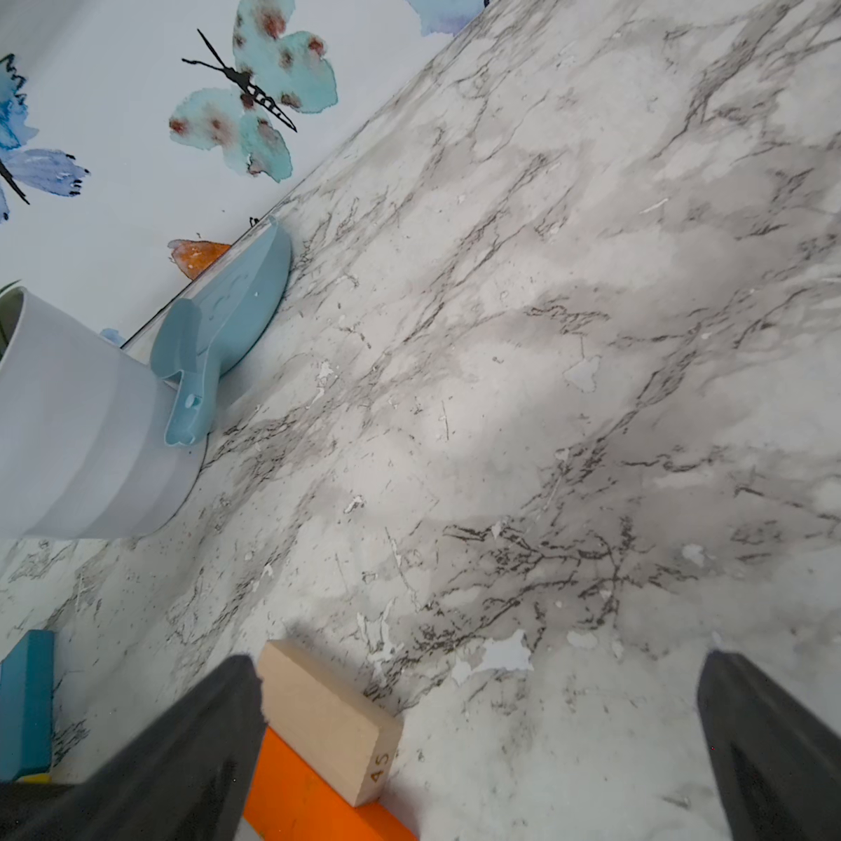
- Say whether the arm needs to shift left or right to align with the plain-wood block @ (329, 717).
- It's left for the plain-wood block @ (329, 717).
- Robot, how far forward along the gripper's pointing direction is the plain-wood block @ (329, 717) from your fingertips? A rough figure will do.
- 0.05 m in the pointing direction.
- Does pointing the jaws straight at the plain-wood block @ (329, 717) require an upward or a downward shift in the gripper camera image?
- The gripper should go down.
